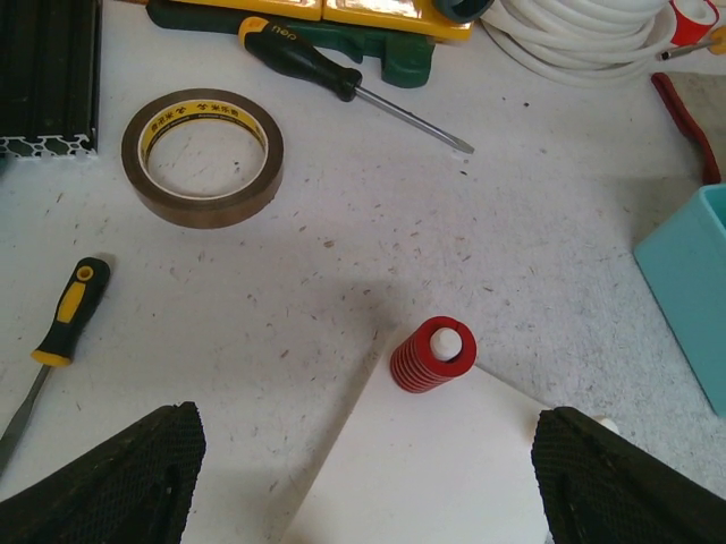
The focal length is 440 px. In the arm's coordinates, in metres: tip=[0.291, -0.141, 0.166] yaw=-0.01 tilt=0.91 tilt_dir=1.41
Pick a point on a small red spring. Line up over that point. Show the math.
Small red spring: pixel (420, 368)
Going straight down, the gripper lands at: (321, 468)
Offset right in the picture ≈ 0.041 m
Offset up in the picture ≈ 0.041 m
Picture right, in the arm's axes = (cos(yaw), sin(yaw)) = (cos(-0.01), sin(-0.01)) = (1.000, -0.010)
Picture up, in the arm's axes = (-sin(yaw), cos(yaw)) = (0.010, 1.000)
Move = offset right * picture right + offset up * picture up = 0.041 * (1.000, -0.010) + 0.041 * (0.010, 1.000) = (0.041, 0.041) m
New position = tip + move = (0.291, -0.141) + (0.041, 0.041) = (0.332, -0.100) m
Length of the move = sqrt(0.041^2 + 0.041^2) = 0.058 m
Lined up before moving (within 0.02 m)? 0.058 >= 0.02, so no
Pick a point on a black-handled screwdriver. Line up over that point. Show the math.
Black-handled screwdriver: pixel (286, 51)
Going straight down, the gripper lands at: (321, 468)
Offset right in the picture ≈ -0.041 m
Offset up in the picture ≈ 0.279 m
Picture right, in the arm's axes = (cos(yaw), sin(yaw)) = (cos(-0.01), sin(-0.01)) = (1.000, -0.010)
Picture up, in the arm's axes = (-sin(yaw), cos(yaw)) = (0.010, 1.000)
Move = offset right * picture right + offset up * picture up = -0.041 * (1.000, -0.010) + 0.279 * (0.010, 1.000) = (-0.038, 0.279) m
New position = tip + move = (0.291, -0.141) + (-0.038, 0.279) = (0.253, 0.138) m
Length of the move = sqrt((-0.038)^2 + 0.279^2) = 0.282 m
Lined up before moving (within 0.02 m)? 0.282 >= 0.02, so no
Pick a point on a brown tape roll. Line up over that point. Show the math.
Brown tape roll: pixel (177, 108)
Going straight down, the gripper lands at: (321, 468)
Offset right in the picture ≈ -0.108 m
Offset up in the picture ≈ 0.220 m
Picture right, in the arm's axes = (cos(yaw), sin(yaw)) = (cos(-0.01), sin(-0.01)) = (1.000, -0.010)
Picture up, in the arm's axes = (-sin(yaw), cos(yaw)) = (0.010, 1.000)
Move = offset right * picture right + offset up * picture up = -0.108 * (1.000, -0.010) + 0.220 * (0.010, 1.000) = (-0.106, 0.221) m
New position = tip + move = (0.291, -0.141) + (-0.106, 0.221) = (0.185, 0.080) m
Length of the move = sqrt((-0.106)^2 + 0.221^2) = 0.245 m
Lined up before moving (within 0.02 m)? 0.245 >= 0.02, so no
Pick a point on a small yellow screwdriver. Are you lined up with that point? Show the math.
Small yellow screwdriver: pixel (84, 289)
Going straight down, the gripper lands at: (321, 468)
Offset right in the picture ≈ -0.133 m
Offset up in the picture ≈ 0.087 m
Picture right, in the arm's axes = (cos(yaw), sin(yaw)) = (cos(-0.01), sin(-0.01)) = (1.000, -0.010)
Picture up, in the arm's axes = (-sin(yaw), cos(yaw)) = (0.010, 1.000)
Move = offset right * picture right + offset up * picture up = -0.133 * (1.000, -0.010) + 0.087 * (0.010, 1.000) = (-0.132, 0.088) m
New position = tip + move = (0.291, -0.141) + (-0.132, 0.088) = (0.159, -0.053) m
Length of the move = sqrt((-0.132)^2 + 0.088^2) = 0.159 m
Lined up (within 0.02 m)? 0.159 >= 0.02, so no
